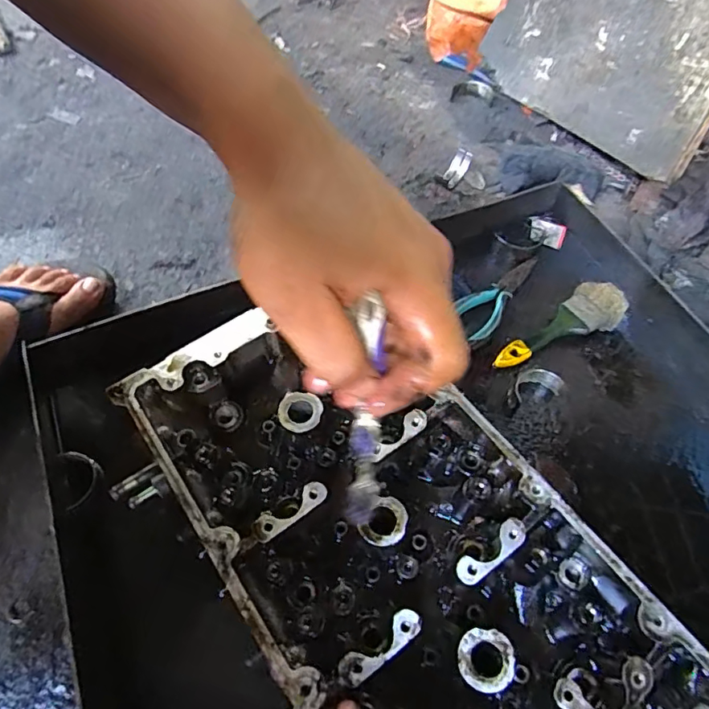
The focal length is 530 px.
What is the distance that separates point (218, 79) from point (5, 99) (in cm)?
87.1

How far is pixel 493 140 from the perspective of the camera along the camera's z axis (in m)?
0.872

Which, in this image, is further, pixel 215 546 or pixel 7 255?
pixel 7 255

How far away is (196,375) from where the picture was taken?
0.449 metres

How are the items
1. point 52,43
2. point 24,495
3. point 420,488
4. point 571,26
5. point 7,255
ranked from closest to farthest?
point 420,488, point 24,495, point 7,255, point 571,26, point 52,43

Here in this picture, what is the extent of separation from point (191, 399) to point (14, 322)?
0.239 meters

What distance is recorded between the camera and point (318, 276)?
0.199m

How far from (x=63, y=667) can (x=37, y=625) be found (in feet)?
0.138

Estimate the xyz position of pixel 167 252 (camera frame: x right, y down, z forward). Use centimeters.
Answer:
(-24.0, -13.1, 68.2)

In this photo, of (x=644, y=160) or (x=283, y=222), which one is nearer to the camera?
(x=283, y=222)

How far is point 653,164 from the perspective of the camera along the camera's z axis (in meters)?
0.700

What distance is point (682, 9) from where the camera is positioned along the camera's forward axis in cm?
65.8

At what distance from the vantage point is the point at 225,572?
0.357 meters

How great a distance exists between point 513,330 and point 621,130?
1.189 ft

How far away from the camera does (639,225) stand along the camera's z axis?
758mm

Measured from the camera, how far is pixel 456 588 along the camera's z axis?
39.1 centimetres

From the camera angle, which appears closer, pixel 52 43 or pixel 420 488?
pixel 420 488

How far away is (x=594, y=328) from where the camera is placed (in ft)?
2.047

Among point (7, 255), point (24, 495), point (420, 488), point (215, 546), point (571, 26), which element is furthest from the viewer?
point (571, 26)

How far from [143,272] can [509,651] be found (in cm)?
56.2

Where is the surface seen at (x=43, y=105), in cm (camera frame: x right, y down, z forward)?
(-49.4, -39.4, 84.0)

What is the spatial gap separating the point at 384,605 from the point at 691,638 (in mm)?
196

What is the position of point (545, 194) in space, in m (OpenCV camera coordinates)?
(0.255, -0.214, 0.709)
